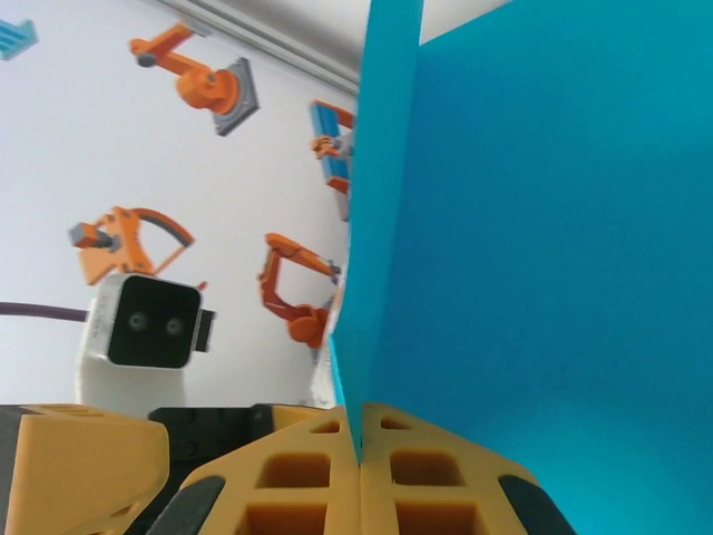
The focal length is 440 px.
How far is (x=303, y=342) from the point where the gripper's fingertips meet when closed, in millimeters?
631

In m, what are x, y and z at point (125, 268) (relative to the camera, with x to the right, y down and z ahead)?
(-0.319, 0.002, 0.599)

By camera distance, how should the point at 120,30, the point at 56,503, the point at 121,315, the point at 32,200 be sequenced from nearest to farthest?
the point at 56,503
the point at 121,315
the point at 32,200
the point at 120,30

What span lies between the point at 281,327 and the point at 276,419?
0.480m

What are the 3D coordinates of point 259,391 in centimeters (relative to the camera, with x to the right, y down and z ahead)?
(-15.3, 19.4, 68.1)

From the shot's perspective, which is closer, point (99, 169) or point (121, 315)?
point (121, 315)

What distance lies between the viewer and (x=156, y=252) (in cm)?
61.7

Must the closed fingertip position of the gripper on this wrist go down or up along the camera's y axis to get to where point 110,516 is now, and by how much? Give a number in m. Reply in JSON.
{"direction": "down", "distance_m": 0.029}

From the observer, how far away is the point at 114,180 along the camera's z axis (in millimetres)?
593

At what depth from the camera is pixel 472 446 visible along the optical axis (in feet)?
0.238

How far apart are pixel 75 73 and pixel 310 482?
2.235 ft

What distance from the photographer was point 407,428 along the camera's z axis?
0.080 meters

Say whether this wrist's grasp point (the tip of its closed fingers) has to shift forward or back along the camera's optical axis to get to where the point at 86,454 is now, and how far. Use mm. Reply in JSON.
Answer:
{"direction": "forward", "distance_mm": 19}

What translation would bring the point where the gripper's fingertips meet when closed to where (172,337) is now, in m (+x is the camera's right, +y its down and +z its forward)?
(-0.092, 0.001, 0.122)

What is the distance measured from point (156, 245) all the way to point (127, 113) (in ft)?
0.609

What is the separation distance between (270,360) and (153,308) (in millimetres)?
498

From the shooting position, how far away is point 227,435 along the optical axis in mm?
216

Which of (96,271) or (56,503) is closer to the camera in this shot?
(56,503)

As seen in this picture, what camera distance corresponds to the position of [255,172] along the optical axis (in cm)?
67.7

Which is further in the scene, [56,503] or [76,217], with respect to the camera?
[76,217]

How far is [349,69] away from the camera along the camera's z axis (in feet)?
2.382

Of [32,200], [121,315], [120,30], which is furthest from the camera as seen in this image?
[120,30]

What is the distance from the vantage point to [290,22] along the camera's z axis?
672 mm

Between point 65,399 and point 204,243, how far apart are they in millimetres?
271

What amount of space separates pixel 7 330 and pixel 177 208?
25.6cm

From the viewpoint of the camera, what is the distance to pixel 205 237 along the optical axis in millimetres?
645

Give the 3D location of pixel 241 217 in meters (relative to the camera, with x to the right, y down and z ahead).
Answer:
(-0.177, -0.074, 0.668)
